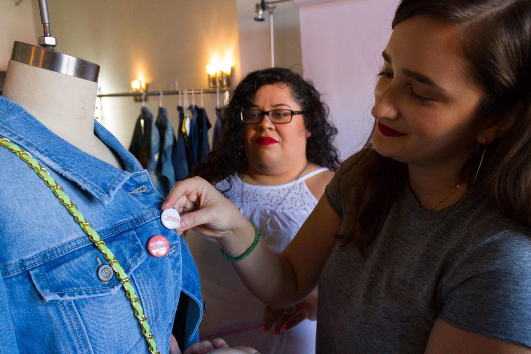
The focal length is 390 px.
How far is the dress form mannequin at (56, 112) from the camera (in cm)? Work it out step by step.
Opposite edges: (3, 92), (121, 167)
Physical size ≈ 25.0 cm
Apparent size = sqrt((121 - 3)^2 + (167 - 92)^2) = 140 px
Depth = focal length * physical size / apparent size = 390 * 25.0 / 140 = 69.6 cm
